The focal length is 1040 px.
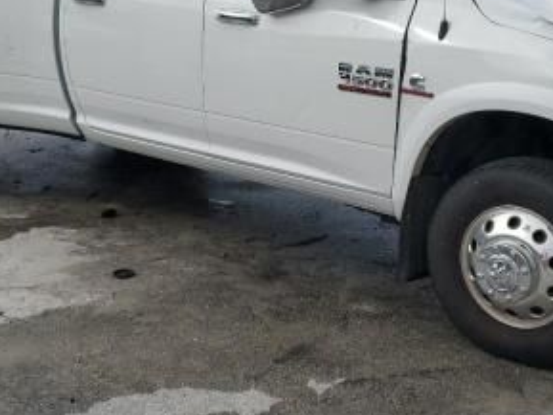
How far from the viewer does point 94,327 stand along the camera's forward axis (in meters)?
4.41

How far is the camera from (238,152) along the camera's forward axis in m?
4.78

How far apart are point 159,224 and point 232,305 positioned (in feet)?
4.52

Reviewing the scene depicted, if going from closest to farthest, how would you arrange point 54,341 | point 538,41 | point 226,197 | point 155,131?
point 538,41
point 54,341
point 155,131
point 226,197

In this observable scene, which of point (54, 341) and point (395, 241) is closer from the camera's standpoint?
point (54, 341)

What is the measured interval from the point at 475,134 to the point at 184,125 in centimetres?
152

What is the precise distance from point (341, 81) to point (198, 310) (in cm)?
119

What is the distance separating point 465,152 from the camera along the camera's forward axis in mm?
4124

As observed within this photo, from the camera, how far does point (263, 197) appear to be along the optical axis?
6.45 m

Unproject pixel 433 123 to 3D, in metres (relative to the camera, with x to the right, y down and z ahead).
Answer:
(0.60, -0.32, 3.93)

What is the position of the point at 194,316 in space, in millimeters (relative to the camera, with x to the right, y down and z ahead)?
(-345, 459, 4525)

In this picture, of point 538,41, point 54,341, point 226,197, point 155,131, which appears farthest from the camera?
point 226,197

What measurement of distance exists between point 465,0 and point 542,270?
104cm

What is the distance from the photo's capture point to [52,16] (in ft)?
17.7

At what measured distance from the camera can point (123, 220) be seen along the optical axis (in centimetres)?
600

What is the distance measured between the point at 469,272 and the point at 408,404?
573 millimetres

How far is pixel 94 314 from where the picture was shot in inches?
179

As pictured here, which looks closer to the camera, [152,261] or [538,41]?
[538,41]

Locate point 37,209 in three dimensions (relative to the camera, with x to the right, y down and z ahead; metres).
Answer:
(-1.39, 0.00, 6.26)

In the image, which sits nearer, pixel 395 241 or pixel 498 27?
pixel 498 27

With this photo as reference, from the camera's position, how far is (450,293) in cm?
402

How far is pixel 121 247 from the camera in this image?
18.0 feet

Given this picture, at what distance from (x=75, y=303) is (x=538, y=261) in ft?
6.77
